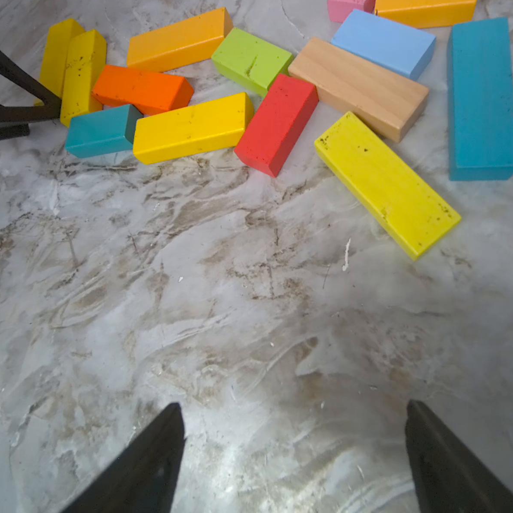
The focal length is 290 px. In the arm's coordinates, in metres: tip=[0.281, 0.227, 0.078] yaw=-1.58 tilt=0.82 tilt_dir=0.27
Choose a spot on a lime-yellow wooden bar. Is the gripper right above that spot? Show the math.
Lime-yellow wooden bar: pixel (386, 183)
Where the gripper would land: (330, 394)
Gap right in the picture ≈ 0.036 m
Gap up in the picture ≈ 0.102 m
Picture right, in the arm's axes = (cos(yaw), sin(yaw)) = (cos(-1.58), sin(-1.58)) = (-0.009, -1.000)
Picture up, in the arm's axes = (-sin(yaw), cos(yaw)) = (1.000, -0.009)
Move = gap right × picture right + gap up × picture up = 0.036 × (-0.009, -1.000) + 0.102 × (1.000, -0.009) = (0.102, -0.037) m
Target = tip + move = (0.281, 0.227) + (0.102, -0.037) = (0.383, 0.190) m
Distance to move = √(0.102² + (-0.037)²) = 0.109 m
Lined up (within 0.02 m)? 0.109 ≥ 0.02, so no
